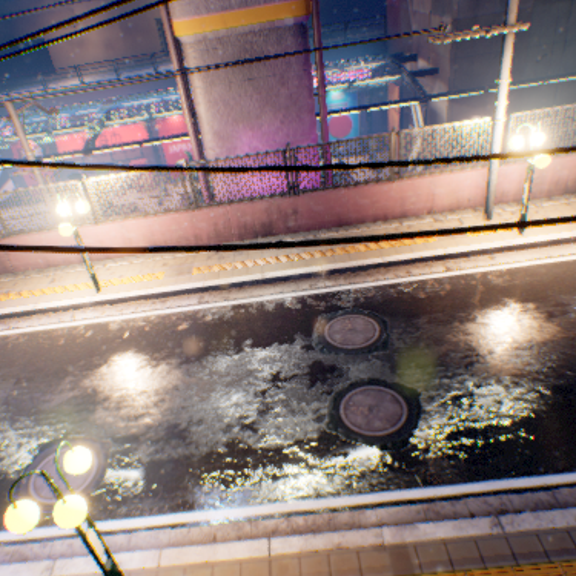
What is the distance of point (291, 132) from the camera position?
13136mm

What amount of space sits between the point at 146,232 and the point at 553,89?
19.5 metres

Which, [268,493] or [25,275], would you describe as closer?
[268,493]

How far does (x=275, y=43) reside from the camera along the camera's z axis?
472 inches

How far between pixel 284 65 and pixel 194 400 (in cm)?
848

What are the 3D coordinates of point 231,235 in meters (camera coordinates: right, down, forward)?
(-1.52, -1.35, 12.80)

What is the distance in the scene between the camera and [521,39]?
69.4 feet

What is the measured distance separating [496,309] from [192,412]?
6040 millimetres

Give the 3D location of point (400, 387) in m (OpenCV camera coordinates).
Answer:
(1.83, 1.66, 8.19)

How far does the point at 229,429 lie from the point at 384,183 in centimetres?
744

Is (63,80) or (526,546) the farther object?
(63,80)

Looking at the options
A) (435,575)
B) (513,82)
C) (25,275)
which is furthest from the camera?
(513,82)

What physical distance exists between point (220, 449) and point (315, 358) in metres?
2.48

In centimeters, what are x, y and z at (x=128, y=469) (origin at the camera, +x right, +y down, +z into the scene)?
(-248, 280, 738)

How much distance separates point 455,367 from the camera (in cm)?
844

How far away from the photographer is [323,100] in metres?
13.5

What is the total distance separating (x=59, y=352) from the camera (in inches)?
399

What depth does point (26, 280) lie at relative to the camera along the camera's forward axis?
41.4 feet

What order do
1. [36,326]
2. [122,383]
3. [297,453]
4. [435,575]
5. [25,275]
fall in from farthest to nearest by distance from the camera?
[25,275], [36,326], [122,383], [297,453], [435,575]

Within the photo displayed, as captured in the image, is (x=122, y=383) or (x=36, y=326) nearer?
(x=122, y=383)

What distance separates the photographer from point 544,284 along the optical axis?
398 inches

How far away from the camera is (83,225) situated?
1237cm

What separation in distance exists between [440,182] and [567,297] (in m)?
4.19
